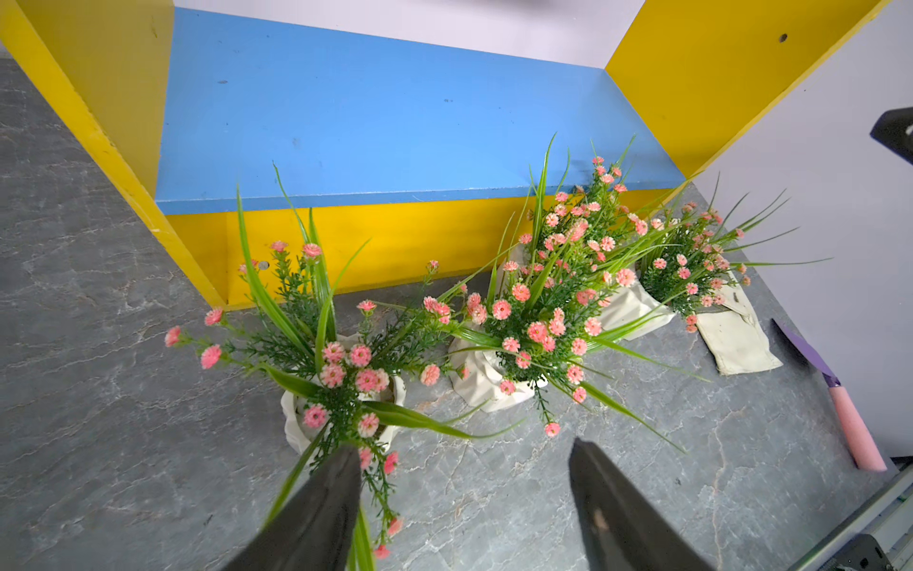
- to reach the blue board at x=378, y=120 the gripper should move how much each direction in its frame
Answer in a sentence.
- From the current fingertip position, the blue board is reached by moving 7.0 centimeters left, 7.9 centimeters up and 24.1 centimeters forward.
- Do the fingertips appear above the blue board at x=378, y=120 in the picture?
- No.
